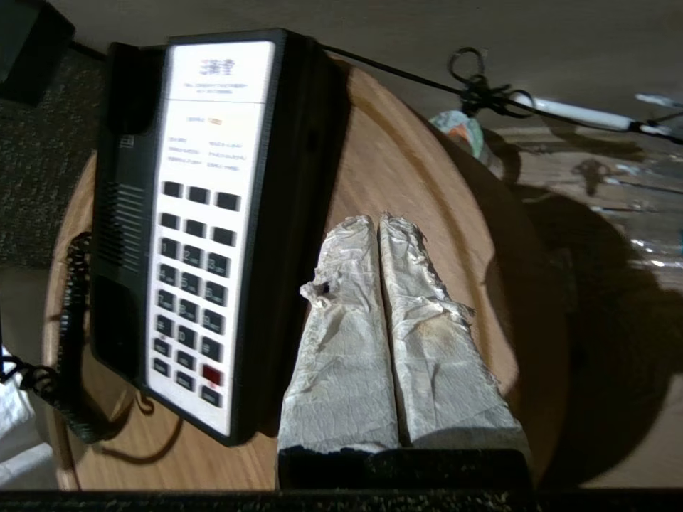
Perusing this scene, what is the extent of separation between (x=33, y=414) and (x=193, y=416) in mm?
428

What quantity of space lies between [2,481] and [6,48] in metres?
0.555

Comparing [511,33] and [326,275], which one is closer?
[326,275]

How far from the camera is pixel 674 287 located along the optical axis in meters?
0.624

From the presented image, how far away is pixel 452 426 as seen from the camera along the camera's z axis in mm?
72

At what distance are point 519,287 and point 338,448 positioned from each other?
6.25 inches

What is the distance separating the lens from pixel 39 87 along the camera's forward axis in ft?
0.766

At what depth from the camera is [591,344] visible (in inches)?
26.90

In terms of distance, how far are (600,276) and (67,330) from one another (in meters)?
0.683

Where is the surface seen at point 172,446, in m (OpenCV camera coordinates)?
(-0.118, 0.133, 0.314)

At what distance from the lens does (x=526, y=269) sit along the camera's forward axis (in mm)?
219

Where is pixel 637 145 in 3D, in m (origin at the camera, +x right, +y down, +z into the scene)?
(0.370, -0.138, 0.571)

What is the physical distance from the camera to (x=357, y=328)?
8.7 cm

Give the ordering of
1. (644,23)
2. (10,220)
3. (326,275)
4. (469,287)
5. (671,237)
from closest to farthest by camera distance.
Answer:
1. (326,275)
2. (469,287)
3. (644,23)
4. (10,220)
5. (671,237)

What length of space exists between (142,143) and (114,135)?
29 mm

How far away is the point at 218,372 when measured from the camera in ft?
0.778

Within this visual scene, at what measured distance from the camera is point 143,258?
269 mm

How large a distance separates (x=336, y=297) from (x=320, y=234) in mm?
158

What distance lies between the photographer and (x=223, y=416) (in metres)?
0.237

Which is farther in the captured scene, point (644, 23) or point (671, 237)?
point (671, 237)

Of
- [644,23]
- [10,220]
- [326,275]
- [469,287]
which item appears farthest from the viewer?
[10,220]

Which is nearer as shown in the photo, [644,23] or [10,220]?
[644,23]

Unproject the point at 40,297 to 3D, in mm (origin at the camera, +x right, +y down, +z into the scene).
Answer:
(-383, 53, 571)
